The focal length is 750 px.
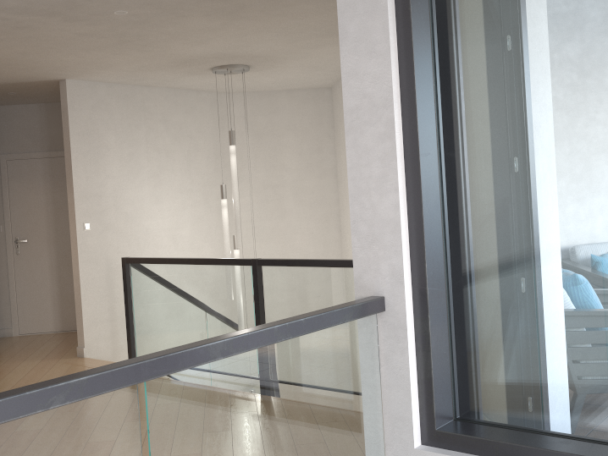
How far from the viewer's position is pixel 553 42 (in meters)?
2.28

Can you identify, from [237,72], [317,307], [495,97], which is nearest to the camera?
[495,97]

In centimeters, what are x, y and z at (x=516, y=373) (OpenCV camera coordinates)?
(68, 47, 244)

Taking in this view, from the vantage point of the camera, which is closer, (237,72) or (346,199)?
(237,72)

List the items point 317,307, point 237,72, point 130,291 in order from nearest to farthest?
point 317,307, point 130,291, point 237,72

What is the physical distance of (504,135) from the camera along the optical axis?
240 cm

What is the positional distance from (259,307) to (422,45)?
3.30 metres

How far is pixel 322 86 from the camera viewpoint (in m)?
8.86

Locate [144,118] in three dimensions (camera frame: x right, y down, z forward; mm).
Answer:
(-1686, -1154, 7847)

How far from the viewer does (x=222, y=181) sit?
8.74m

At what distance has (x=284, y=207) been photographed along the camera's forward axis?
29.5ft

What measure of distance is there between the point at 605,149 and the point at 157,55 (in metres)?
4.73

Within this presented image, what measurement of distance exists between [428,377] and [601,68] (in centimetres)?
110

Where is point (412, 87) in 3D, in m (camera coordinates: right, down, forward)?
(0.35, -0.46, 2.45)

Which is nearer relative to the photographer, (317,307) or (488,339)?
(488,339)

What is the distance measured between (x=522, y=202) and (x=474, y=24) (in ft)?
1.95

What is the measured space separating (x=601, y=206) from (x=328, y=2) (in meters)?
3.12

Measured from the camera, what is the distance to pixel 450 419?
2577 millimetres

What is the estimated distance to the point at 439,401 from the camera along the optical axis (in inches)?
99.1

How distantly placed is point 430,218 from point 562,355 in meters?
0.59

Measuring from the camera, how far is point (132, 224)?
770 cm

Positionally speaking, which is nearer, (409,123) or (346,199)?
(409,123)

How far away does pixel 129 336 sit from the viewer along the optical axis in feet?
21.2
